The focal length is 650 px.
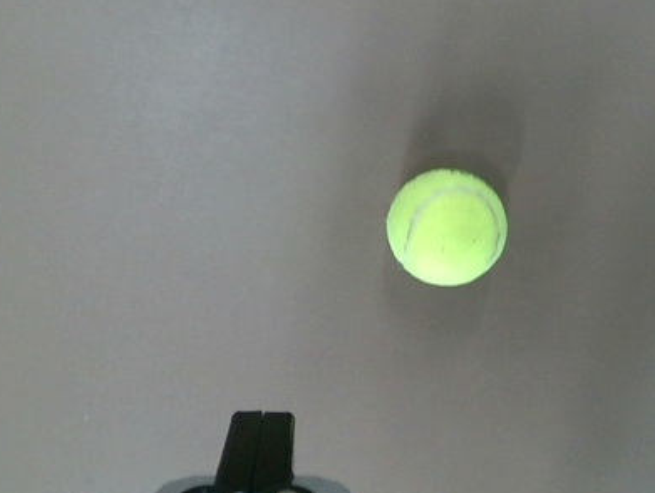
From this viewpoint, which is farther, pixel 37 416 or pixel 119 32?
pixel 37 416

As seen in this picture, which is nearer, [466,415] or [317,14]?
[317,14]

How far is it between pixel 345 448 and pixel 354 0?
0.928 feet

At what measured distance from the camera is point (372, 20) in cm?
36.5

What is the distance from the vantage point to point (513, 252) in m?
0.405

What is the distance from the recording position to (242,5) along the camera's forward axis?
0.361m

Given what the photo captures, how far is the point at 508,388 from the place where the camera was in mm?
431

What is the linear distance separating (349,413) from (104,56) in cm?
27.0

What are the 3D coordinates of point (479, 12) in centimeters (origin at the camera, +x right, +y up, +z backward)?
(8.6, 13.3, -36.4)

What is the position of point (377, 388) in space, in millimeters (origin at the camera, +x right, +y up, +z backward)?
(32, -91, -429)

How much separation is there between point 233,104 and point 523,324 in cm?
22.7

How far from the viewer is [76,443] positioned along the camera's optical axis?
433 mm

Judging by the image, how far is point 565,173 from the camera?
0.392 metres

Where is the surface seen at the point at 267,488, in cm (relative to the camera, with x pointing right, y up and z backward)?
(-1.2, -4.6, -12.5)

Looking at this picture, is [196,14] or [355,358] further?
[355,358]

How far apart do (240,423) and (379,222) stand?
25.4 cm

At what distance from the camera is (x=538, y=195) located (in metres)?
0.396

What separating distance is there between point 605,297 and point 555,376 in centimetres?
6.0

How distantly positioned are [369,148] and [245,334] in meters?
0.142

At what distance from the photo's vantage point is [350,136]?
38.4 centimetres

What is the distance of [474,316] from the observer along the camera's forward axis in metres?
0.417
